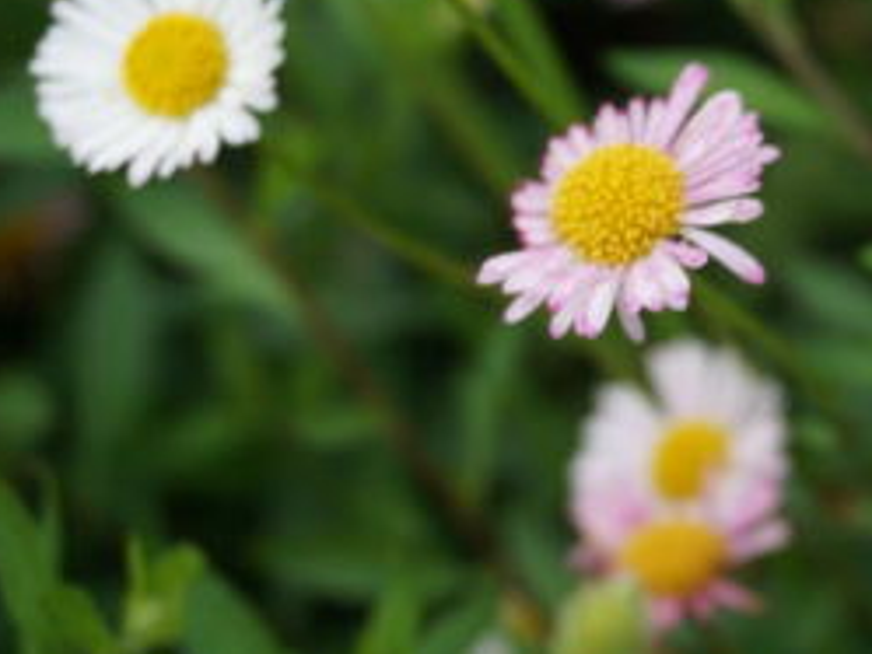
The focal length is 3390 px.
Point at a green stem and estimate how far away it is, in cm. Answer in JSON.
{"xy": [474, 19], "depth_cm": 21.5}
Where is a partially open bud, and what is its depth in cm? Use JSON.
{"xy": [600, 641], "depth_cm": 23.7}
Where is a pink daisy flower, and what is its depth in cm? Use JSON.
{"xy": [635, 211], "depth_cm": 20.6}
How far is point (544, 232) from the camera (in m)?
0.209
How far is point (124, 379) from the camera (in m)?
0.291
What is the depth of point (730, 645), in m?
0.261
